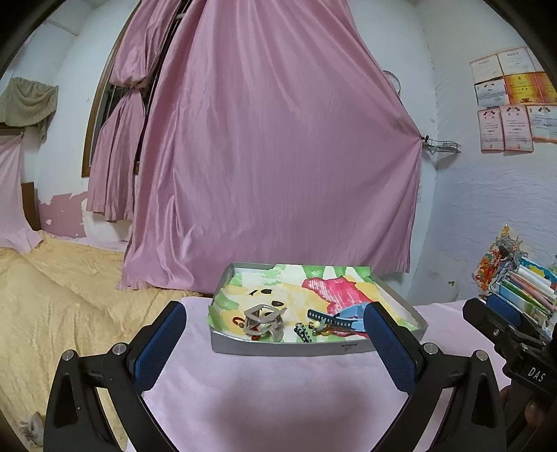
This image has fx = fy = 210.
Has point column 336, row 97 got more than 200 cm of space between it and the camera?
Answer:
no
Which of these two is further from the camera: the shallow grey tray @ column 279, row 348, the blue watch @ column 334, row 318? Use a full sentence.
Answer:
In this photo, of the shallow grey tray @ column 279, row 348 and the blue watch @ column 334, row 318, the more distant one is the blue watch.
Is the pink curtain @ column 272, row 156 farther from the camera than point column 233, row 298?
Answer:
yes
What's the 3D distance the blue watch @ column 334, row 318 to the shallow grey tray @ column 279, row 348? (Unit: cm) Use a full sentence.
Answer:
The distance of the blue watch @ column 334, row 318 from the shallow grey tray @ column 279, row 348 is about 11.1 cm.
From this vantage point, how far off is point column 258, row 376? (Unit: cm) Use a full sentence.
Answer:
From where the picture was taken, point column 258, row 376 is about 22.1 cm away.
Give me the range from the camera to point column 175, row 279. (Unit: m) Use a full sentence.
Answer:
Point column 175, row 279 sits 0.763 m from the camera.
